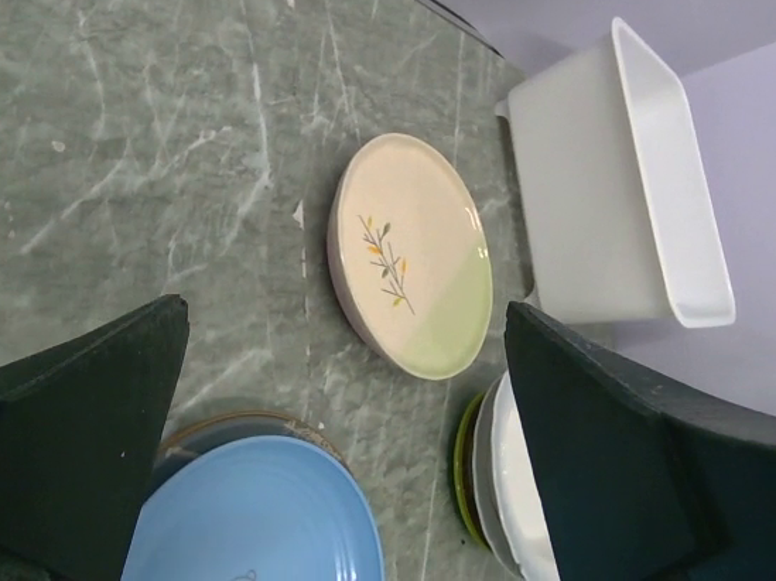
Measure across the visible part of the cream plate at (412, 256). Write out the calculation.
Physical size ≈ 20.3 cm
Edges: (381, 136), (435, 379)
Apparent size = √((435 - 381)² + (379 - 136)²) = 249 px
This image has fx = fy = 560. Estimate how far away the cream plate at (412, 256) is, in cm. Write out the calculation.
Distance = focal length · physical size / apparent size = 560 · 20.3 / 249 = 45.7 cm
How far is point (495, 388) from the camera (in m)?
0.47
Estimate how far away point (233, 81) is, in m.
0.42
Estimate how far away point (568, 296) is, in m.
0.61
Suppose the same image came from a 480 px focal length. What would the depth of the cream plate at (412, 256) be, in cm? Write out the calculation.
Distance = focal length · physical size / apparent size = 480 · 20.3 / 249 = 39.1 cm
